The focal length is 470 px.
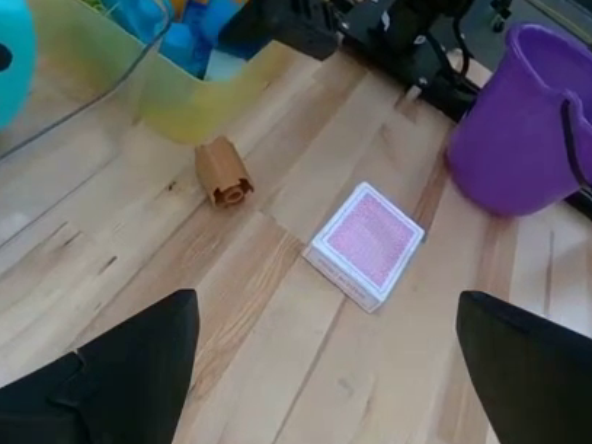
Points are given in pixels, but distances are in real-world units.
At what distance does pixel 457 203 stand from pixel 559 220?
150mm

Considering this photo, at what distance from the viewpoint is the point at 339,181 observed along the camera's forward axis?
41.5cm

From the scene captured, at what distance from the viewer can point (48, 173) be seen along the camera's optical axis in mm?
301

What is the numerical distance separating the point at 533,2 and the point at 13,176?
376.8cm

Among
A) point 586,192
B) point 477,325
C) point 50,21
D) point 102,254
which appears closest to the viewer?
point 477,325

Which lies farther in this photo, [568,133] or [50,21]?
[568,133]

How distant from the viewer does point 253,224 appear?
0.347 m

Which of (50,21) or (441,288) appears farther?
(441,288)

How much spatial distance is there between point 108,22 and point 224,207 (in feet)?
0.469

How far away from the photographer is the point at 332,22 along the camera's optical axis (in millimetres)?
322

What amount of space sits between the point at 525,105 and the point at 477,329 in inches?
13.67

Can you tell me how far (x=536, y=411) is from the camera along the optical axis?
7.8cm

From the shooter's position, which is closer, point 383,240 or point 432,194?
point 383,240

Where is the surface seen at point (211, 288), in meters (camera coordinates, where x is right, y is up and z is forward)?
(-0.054, -0.043, 0.302)

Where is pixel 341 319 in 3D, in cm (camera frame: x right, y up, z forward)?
(3.2, -6.8, 33.0)

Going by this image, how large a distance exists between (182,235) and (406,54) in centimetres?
36.7

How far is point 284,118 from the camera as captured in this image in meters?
0.434

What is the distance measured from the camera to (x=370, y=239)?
36.0 centimetres

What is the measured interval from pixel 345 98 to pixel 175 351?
441 millimetres

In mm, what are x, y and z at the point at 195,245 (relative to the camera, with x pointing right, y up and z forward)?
(-67, -16, 316)

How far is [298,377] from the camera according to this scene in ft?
0.956

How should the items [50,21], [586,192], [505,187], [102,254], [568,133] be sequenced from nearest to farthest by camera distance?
[102,254]
[50,21]
[568,133]
[505,187]
[586,192]

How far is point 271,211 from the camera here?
362 millimetres
